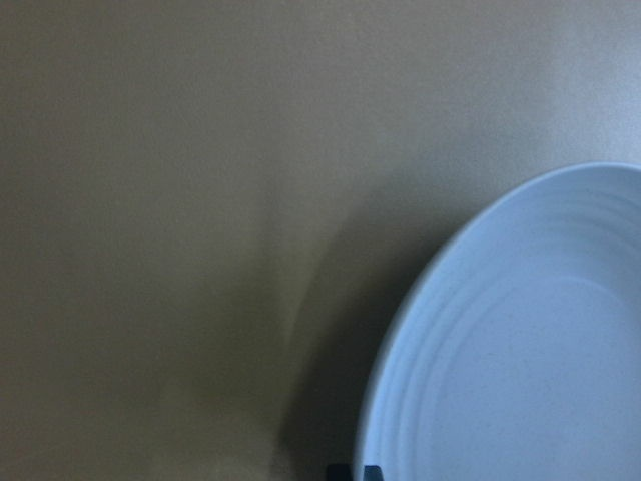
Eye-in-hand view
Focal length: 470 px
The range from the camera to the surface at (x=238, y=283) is 15.3 cm.
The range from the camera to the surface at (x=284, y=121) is 16.0 cm.
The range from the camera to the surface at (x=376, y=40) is 17.3 cm.
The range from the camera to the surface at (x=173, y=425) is 14.6 cm.
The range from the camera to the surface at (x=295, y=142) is 16.1 cm.
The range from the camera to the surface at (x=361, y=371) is 17.1 cm.
